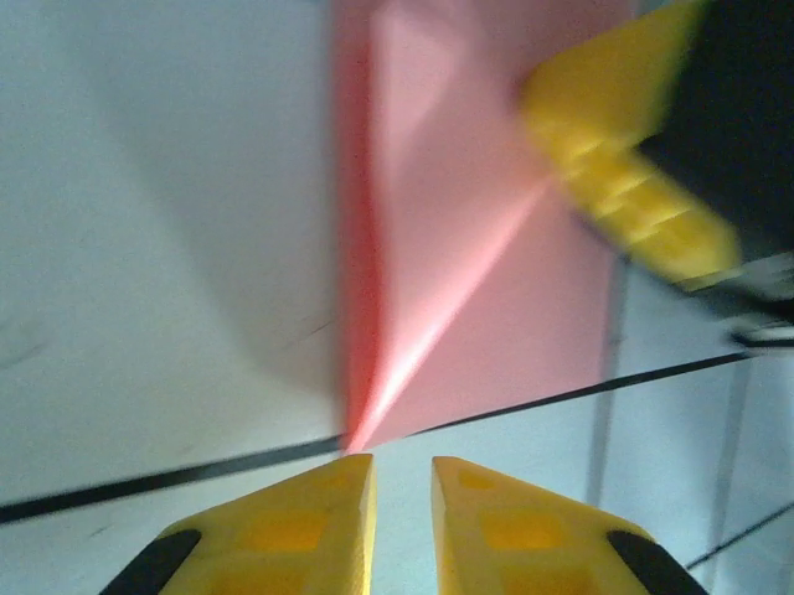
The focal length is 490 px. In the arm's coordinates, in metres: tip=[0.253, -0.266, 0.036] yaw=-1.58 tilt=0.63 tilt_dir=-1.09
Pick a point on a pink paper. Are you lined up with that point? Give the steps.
Pink paper: pixel (478, 282)
Where the gripper would land if lowered vertically: (340, 428)
Error right in the picture ≈ 0.041 m
Error up in the picture ≈ 0.032 m
Picture right, in the arm's axes = (cos(yaw), sin(yaw)) = (cos(-1.58), sin(-1.58)) = (-0.009, -1.000)
Picture up, in the arm's axes = (-sin(yaw), cos(yaw)) = (1.000, -0.009)
Move = error right · picture right + error up · picture up = 0.041 · (-0.009, -1.000) + 0.032 · (1.000, -0.009) = (0.032, -0.041) m
Target = tip + move = (0.253, -0.266) + (0.032, -0.041) = (0.285, -0.307) m
Distance to move = √(0.032² + (-0.041)²) = 0.052 m
Lined up (within 0.02 m)? 0.052 ≥ 0.02, so no
